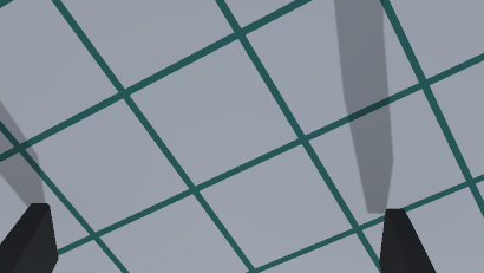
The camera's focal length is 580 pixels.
What is the full left/right, up/down, forward/back move of the jaws toward the spot at pixel column 366, row 106?

1.3 inches to the right, then 1.2 inches up, then 0.2 inches forward

